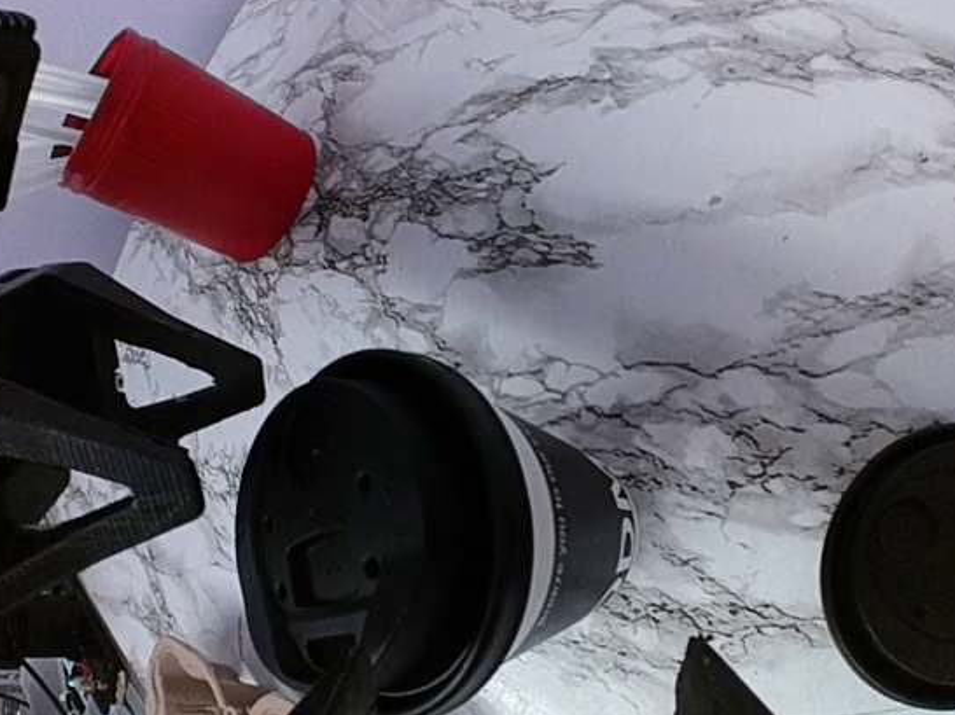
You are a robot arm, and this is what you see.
- If a pointer landed on the black lid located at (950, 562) when it was meant for the red cup located at (177, 151), which direction would correct it, left or right?
= left
- In 'from the camera, the black cup located at (418, 527) is on the ___ of the red cup located at (177, 151)', which option is incorrect, right or left?
= left
- Towing the black lid and the red cup located at (177, 151) away from the lens together, is the red cup located at (177, 151) the trailing one?
= no
- A horizontal line sweeps up the photo from the bottom edge. Which of the red cup located at (177, 151) or the black cup located at (418, 527) does it touch first?
= the black cup
- Which of the red cup located at (177, 151) or the black lid leaves more empty space between itself and the bottom of the image?
= the red cup
- If we want the black cup located at (418, 527) and the black lid less likely to touch, which way should the black cup located at (418, 527) be nudged sideways in the picture, left or right?
= left
